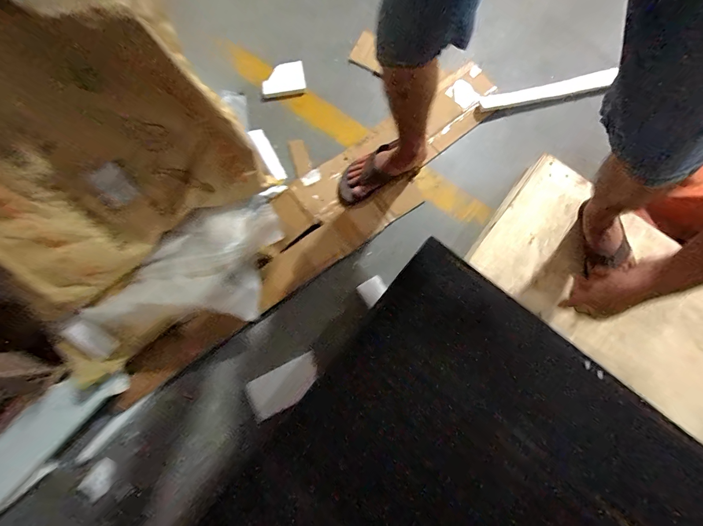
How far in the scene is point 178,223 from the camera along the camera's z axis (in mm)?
807

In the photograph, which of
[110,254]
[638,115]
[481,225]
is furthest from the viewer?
[481,225]

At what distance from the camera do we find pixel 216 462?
792 mm

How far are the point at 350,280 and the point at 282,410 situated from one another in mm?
361

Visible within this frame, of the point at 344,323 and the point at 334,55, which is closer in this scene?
the point at 344,323

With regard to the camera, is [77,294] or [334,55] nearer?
[77,294]

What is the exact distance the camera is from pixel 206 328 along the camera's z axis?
0.826 metres

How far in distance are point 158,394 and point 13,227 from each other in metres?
0.461

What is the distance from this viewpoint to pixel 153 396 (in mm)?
819

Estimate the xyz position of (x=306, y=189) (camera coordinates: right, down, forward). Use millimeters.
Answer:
(-124, -202, 926)

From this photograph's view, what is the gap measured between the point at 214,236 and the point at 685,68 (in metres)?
0.850

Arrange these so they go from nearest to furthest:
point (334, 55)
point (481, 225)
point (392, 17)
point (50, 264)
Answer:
1. point (392, 17)
2. point (50, 264)
3. point (481, 225)
4. point (334, 55)

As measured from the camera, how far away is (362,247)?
0.919 m

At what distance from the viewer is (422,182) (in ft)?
3.149

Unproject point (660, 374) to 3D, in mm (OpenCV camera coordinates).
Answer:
(699, 252, 766)

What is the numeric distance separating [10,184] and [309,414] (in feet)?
2.475

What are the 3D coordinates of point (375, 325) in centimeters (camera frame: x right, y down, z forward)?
(5.8, 15.4, 83.8)

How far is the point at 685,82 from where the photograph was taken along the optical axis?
36.6cm

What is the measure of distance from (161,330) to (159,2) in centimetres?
64.7

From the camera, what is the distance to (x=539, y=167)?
2.812ft

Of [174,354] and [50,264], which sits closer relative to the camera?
[50,264]

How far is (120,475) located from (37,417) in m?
0.233

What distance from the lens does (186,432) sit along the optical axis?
81.2 centimetres
